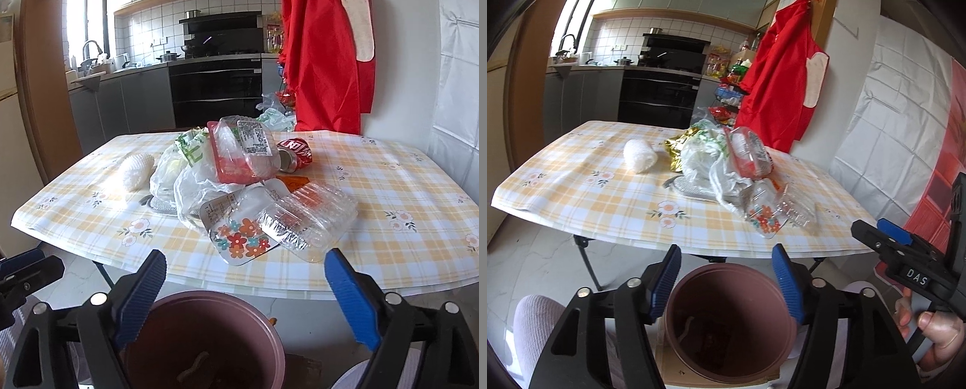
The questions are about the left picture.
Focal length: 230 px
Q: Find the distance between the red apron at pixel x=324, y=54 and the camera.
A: It's about 56.9 centimeters away.
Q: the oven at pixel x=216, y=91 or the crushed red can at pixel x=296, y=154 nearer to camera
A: Should be the crushed red can.
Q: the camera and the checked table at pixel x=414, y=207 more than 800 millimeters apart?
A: no
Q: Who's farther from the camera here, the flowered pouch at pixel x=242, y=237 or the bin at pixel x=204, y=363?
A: The bin, it's more distant.
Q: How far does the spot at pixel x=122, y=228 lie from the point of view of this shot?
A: Roughly 36.8 centimeters.
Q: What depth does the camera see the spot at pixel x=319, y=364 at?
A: It's 44.9 centimeters away.
